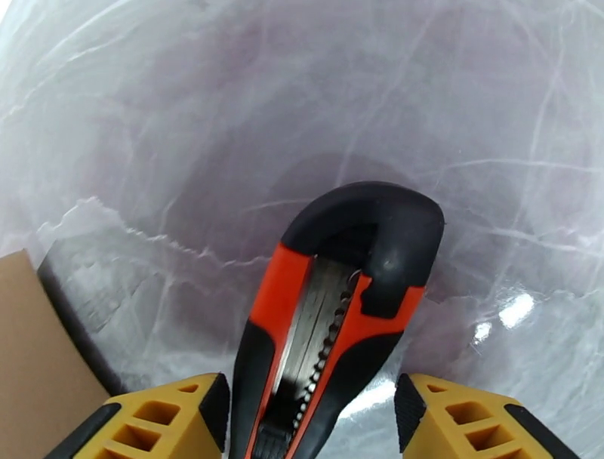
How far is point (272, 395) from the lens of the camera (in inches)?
3.21

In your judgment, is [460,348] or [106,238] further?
[106,238]

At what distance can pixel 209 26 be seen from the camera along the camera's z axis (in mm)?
85

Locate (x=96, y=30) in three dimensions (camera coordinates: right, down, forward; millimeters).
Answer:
(-100, -92, 95)

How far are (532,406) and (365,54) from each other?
0.137 metres

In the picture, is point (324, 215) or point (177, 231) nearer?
point (324, 215)

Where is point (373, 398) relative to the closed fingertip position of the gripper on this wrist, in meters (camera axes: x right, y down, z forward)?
(0.019, 0.008, 0.006)

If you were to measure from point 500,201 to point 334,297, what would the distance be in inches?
2.08

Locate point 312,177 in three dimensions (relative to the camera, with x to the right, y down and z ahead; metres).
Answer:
(0.000, -0.015, 0.087)

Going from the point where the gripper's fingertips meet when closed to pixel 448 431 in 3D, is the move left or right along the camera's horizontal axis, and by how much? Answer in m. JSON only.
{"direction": "right", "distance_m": 0.029}

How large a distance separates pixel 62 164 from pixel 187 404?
123 mm

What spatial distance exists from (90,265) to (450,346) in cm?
14.7

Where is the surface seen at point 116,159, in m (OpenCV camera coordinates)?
(-0.074, -0.027, 0.102)

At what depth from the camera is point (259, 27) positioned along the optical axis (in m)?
0.082

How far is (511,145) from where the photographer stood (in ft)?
0.238

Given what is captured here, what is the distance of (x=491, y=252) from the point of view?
79 mm

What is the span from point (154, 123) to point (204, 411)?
9.2 centimetres

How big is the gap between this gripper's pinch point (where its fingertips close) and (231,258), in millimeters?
49

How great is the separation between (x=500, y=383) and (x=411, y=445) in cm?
4.0

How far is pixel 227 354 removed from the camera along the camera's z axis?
106 millimetres

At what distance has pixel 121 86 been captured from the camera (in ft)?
0.316

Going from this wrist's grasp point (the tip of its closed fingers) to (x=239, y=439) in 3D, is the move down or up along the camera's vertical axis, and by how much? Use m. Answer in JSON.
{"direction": "down", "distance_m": 0.021}

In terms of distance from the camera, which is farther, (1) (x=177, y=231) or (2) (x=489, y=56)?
(1) (x=177, y=231)

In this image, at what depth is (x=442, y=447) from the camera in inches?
2.11

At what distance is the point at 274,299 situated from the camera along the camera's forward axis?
75 mm
